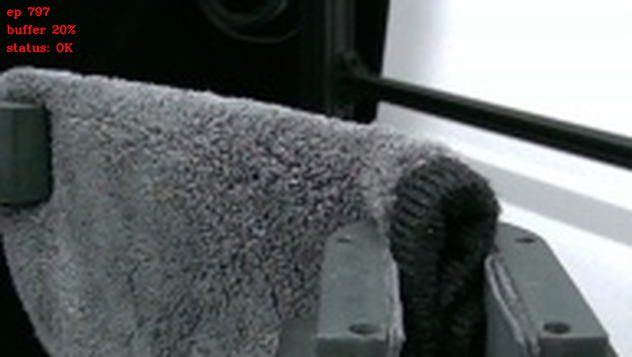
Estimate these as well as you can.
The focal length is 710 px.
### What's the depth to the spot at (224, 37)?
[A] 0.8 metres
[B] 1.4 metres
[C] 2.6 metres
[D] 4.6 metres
[B]

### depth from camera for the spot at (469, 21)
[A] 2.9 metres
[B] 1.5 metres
[B]

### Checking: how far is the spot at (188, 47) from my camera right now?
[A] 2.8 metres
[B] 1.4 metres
[B]

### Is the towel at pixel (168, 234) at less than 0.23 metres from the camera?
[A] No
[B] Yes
[B]

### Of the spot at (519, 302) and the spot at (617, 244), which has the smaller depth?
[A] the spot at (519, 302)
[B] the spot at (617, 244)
[A]

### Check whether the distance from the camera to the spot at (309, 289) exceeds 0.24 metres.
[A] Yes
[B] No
[B]

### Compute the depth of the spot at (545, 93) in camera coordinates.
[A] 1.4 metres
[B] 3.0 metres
[A]

